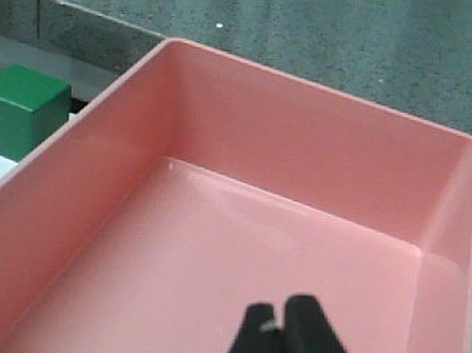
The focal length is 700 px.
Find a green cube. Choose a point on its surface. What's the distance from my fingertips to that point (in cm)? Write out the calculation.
Where the fingertips would meet: at (291, 352), depth ≈ 11.7 cm
Green cube: at (19, 105), depth ≈ 48.3 cm
Forward = object depth − fingertip depth = 48.3 − 11.7 = 36.6 cm
Right of the fingertips ≈ -18.5 cm
Down from the fingertips ≈ -7.1 cm
Straight-line distance = √(forward² + right² + down²) = √(36.6² + (-18.5)² + (-7.1)²) = 41.6 cm
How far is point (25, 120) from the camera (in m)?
0.49
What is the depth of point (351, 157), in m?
0.50
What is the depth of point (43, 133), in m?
0.50
